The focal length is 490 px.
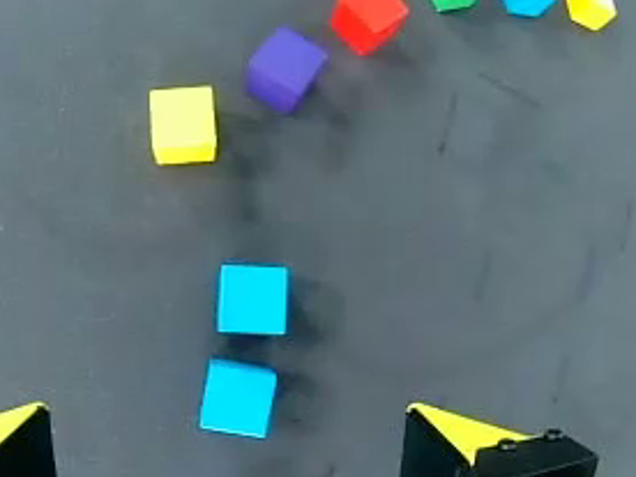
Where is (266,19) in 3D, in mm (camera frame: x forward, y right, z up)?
(268, -28, 130)

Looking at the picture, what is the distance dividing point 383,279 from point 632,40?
13.04 inches

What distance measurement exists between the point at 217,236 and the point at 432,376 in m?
0.140

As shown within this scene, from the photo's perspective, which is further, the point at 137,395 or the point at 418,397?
the point at 418,397

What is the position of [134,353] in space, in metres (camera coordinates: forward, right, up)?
(0.227, -0.091, -0.058)

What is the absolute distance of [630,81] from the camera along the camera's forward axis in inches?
13.12

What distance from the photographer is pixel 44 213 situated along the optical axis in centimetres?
22.6

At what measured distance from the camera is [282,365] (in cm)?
24.3

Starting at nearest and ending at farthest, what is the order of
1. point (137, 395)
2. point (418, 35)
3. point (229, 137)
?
point (137, 395) → point (229, 137) → point (418, 35)

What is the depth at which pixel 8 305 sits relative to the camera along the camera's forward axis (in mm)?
214

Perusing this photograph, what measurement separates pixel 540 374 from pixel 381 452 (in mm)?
113

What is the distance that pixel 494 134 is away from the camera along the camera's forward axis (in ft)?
0.953

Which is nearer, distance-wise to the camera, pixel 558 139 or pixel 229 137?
pixel 229 137

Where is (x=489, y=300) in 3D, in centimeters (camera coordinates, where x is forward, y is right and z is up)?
(27.4, 10.2, -3.6)

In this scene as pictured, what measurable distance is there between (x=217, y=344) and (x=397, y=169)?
0.449 feet

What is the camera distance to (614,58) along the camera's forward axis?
332 mm

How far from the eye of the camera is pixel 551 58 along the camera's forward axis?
0.314 m

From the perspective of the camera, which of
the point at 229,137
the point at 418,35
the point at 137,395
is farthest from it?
the point at 418,35

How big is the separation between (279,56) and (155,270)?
0.126 meters

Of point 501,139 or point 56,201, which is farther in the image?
point 501,139

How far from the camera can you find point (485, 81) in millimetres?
295

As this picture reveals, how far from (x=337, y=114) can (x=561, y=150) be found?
0.528 ft

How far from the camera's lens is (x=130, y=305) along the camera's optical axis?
0.754ft
